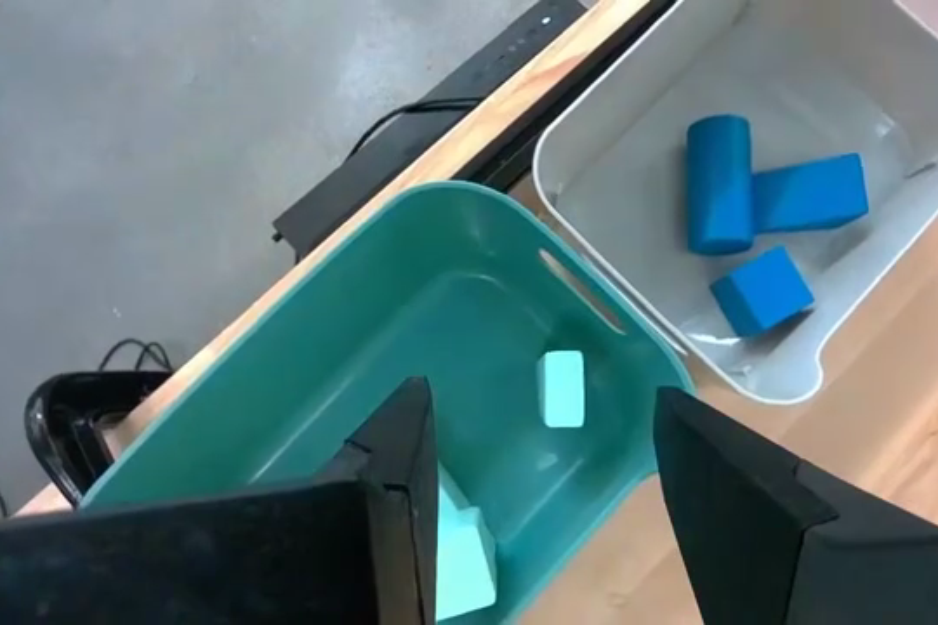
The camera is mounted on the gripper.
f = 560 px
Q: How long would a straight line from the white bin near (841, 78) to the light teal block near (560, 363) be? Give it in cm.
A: About 22.2 centimetres.
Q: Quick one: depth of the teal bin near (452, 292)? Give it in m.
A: That's 0.280 metres.
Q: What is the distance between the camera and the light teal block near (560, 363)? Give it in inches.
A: 8.6 inches.
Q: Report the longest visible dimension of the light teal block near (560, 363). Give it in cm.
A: Probably 2.9 centimetres.
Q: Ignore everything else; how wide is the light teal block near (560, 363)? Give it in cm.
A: Something like 1.7 centimetres.
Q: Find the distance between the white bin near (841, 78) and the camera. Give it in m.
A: Close to 0.295 metres.
